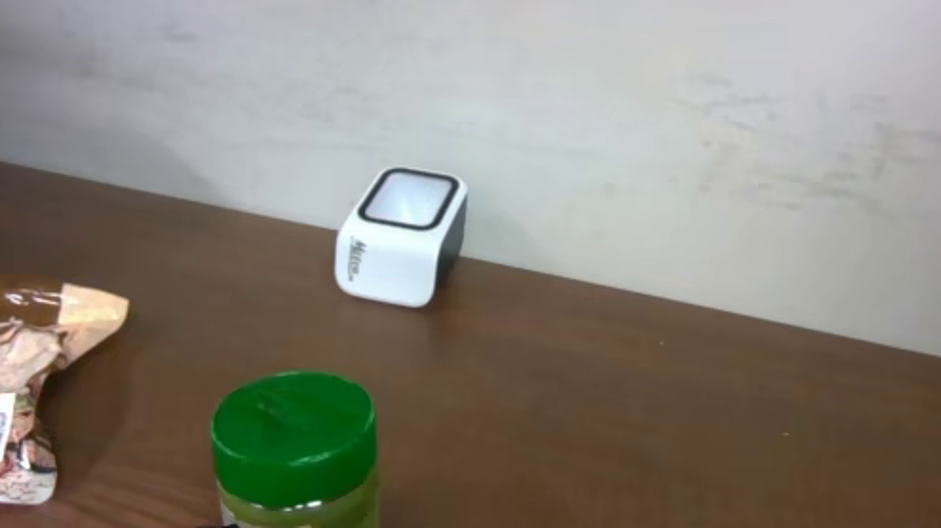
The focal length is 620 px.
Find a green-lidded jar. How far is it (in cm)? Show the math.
Pixel: (293, 424)
Edge pixels: (221, 488), (377, 483)
Size in the image = √((377 − 221)² + (488 − 483)²) = 156 px
Physical size ≈ 6.1 cm
Depth = focal length × physical size / size in the image = 620 × 6.1 / 156 = 24.2 cm
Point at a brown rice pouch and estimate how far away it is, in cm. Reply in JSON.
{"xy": [19, 321], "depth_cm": 41.6}
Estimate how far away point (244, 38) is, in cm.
60.6
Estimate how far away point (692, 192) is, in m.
0.57
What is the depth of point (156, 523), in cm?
30.8
